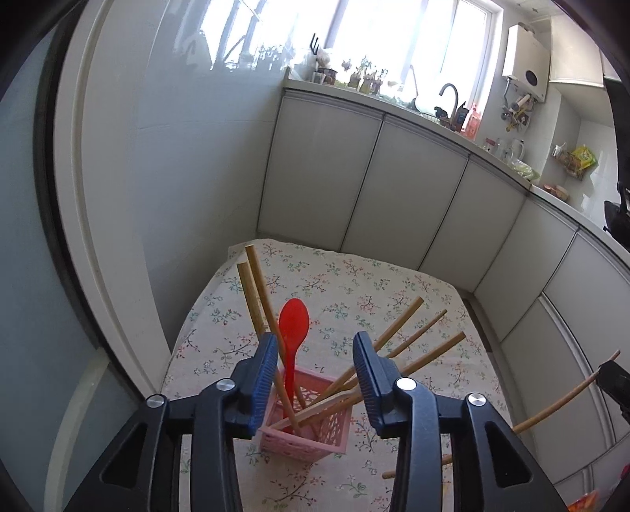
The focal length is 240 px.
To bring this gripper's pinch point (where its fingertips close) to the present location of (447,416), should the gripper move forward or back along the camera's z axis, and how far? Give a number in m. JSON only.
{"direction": "back", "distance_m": 0.070}

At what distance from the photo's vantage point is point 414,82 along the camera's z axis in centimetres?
106.9

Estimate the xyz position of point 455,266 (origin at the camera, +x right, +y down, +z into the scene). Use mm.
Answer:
(713, -51, 1096)

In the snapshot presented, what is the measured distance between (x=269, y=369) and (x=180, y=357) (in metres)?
0.258

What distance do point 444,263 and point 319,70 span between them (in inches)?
50.78

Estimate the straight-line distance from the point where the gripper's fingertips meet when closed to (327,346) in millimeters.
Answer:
272

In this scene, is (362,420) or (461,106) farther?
(461,106)

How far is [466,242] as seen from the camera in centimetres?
100.7

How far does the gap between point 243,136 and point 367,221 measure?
2.064ft

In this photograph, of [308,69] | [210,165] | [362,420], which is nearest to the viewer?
[362,420]

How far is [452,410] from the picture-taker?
2.48 inches

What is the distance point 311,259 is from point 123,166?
0.473 metres

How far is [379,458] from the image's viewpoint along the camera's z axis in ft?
0.809

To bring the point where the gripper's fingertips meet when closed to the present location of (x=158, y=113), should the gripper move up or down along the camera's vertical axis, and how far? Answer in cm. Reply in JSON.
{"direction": "up", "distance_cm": 27.8}

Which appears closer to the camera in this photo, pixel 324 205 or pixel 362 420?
pixel 362 420

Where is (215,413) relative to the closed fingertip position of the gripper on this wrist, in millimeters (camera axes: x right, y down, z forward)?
(-30, 6, -71)

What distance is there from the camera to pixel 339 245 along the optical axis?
1105 mm

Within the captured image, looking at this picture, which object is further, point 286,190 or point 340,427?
point 286,190

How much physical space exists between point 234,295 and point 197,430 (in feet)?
1.239

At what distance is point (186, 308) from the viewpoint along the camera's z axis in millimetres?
560

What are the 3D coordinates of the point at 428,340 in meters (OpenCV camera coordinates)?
(0.233, 0.131, 0.455)

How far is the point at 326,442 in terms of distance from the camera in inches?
8.48

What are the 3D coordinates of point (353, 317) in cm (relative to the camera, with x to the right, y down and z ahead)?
(7.1, 7.8, 45.9)

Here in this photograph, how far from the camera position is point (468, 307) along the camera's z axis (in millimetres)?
1148

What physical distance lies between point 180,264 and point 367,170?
76.6 cm

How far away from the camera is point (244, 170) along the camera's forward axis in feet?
2.313

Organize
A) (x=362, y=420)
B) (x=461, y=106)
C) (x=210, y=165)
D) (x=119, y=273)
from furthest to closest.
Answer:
(x=461, y=106) > (x=210, y=165) > (x=362, y=420) > (x=119, y=273)
